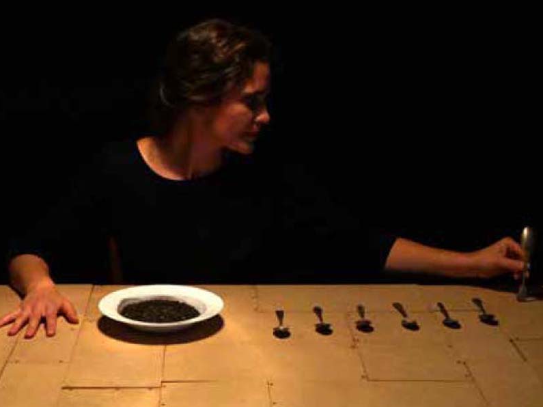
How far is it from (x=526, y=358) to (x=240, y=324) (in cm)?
59

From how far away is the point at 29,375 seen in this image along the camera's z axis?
4.51ft

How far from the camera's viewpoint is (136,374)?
1.39 meters

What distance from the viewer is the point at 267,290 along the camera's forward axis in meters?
1.82

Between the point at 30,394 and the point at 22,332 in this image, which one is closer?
the point at 30,394

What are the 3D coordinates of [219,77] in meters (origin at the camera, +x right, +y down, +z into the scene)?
(-0.13, -0.33, 1.97)

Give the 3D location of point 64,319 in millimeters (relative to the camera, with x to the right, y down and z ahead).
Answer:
(-443, 249, 1623)

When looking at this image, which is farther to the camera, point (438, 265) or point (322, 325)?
point (438, 265)

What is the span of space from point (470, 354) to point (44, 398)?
0.82 m

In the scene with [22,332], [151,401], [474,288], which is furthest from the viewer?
[474,288]

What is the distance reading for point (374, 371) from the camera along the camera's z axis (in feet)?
4.69

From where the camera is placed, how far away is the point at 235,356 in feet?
4.81

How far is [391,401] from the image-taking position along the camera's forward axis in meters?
1.32

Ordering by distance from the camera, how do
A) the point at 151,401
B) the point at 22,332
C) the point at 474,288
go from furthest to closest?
1. the point at 474,288
2. the point at 22,332
3. the point at 151,401

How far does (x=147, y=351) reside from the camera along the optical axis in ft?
4.85

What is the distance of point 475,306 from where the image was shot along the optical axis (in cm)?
178

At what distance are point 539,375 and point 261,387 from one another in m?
0.54

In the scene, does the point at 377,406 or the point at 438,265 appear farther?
the point at 438,265

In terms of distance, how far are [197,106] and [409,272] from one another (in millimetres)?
728

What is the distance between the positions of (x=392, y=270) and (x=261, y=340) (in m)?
0.62

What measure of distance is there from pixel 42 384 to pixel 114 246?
86cm

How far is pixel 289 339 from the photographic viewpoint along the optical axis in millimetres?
1555

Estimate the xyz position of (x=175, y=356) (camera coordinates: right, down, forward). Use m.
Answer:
(-0.19, 0.29, 1.46)
